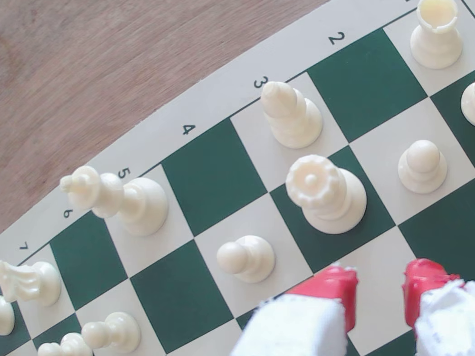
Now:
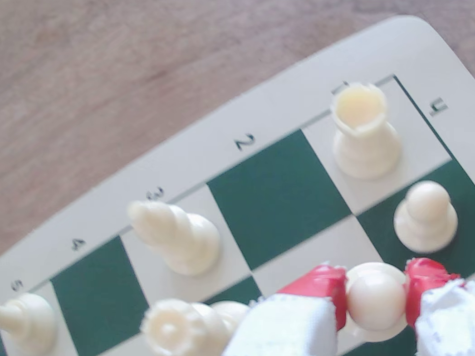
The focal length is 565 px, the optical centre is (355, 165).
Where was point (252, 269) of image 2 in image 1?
[349, 141]
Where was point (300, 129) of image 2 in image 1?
[381, 28]
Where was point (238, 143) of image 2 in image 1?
[331, 38]
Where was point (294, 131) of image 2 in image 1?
[377, 30]
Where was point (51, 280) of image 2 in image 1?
[161, 163]
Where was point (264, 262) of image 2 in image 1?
[360, 135]
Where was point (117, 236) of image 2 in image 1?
[227, 119]
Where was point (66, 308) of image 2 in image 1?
[177, 188]
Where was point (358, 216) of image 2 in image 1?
[433, 98]
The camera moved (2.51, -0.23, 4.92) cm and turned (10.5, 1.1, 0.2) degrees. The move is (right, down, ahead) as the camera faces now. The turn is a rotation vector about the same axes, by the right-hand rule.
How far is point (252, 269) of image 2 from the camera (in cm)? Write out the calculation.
Same point in image 1: (349, 141)
Lens distortion: small
Corrected for the turn = (349, 141) rotated by (-10.5, -1.1, -0.2) degrees = (338, 245)
Shift in x = 338 - 252 = 86 px
Pixels from centre = 338 - 355 = -17 px
Depth = (focal length * move right - pixels from centre * move ahead) / shift = (565 * 2.51 - (-17) * 4.92) / 86 = (1418.15 - (-83.64)) / 86 = 1501.79 / 86 = 17.5 cm
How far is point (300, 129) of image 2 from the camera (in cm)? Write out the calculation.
Same point in image 1: (381, 28)
Lens distortion: too large to triangulate
Estimated depth ≈ 18.9 cm
